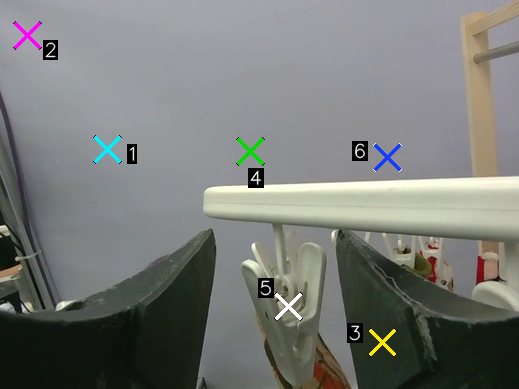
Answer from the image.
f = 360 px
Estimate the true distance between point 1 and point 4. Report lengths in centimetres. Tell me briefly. roughly 29cm
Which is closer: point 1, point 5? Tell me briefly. Point 5.
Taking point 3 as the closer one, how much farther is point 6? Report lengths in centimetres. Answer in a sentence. Point 6 sits 54cm further back.
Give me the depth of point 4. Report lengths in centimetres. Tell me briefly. Roughly 67cm from the viewpoint.
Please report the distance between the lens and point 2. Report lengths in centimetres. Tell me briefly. Somewhere near 69cm.
